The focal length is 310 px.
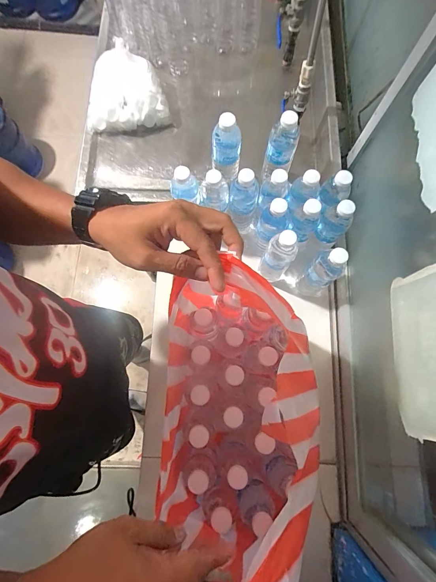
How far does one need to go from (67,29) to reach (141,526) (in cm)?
265.4

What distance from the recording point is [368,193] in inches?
26.39

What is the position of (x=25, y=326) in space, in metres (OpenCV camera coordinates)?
(-0.217, 0.040, 0.348)

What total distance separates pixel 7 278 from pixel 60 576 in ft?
0.894

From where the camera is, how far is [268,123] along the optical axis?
2.977 ft

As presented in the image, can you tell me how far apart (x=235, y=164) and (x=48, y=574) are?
67.8 centimetres

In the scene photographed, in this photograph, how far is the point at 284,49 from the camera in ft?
2.775

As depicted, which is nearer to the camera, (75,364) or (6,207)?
(6,207)

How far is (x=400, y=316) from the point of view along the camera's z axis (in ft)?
1.623

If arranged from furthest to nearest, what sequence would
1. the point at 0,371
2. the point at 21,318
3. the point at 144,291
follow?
the point at 144,291 → the point at 21,318 → the point at 0,371

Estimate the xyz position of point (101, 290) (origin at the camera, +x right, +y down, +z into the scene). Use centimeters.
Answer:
(-64.2, -0.1, 170.0)

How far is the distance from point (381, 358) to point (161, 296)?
0.486 m

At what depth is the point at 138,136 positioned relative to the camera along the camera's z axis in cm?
81.6

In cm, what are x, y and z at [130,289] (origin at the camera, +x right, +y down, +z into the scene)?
(-48.5, -0.8, 170.0)

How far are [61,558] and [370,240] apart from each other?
717 millimetres

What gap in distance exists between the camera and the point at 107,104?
2.569ft

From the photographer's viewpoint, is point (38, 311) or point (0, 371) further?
point (38, 311)

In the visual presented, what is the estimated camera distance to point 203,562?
28.4 cm

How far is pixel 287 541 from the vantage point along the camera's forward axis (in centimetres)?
32.8

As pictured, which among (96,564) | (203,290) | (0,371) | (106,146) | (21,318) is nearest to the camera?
(96,564)

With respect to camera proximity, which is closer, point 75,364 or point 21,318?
point 21,318

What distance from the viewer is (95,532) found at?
0.280 m

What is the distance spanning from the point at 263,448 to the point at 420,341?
0.285 meters
